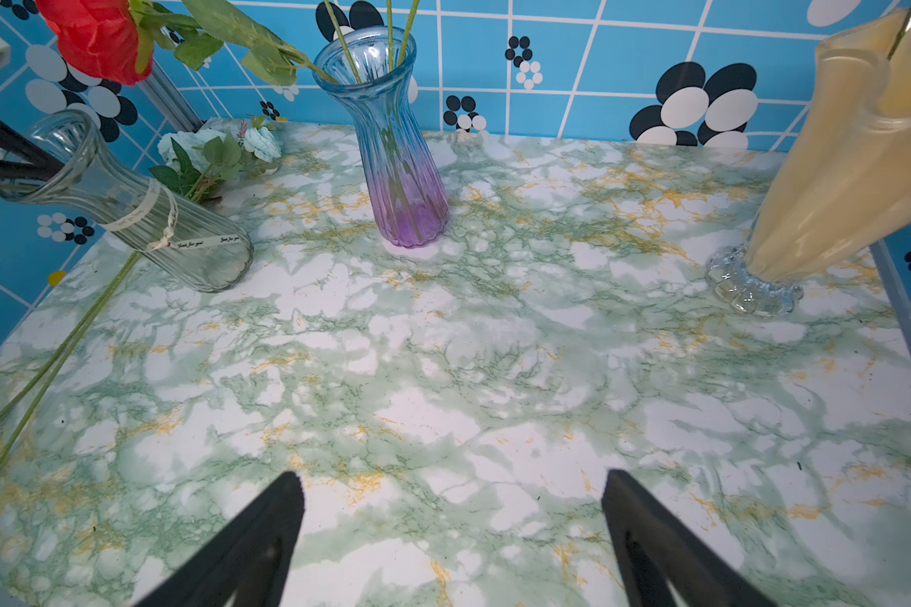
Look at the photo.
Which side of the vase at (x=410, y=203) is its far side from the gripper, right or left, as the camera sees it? left
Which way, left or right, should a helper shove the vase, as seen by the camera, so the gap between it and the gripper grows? left
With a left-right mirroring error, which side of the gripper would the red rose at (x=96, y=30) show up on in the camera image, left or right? right
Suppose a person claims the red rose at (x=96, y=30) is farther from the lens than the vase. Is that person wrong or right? wrong
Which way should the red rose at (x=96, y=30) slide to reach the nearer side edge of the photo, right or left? left
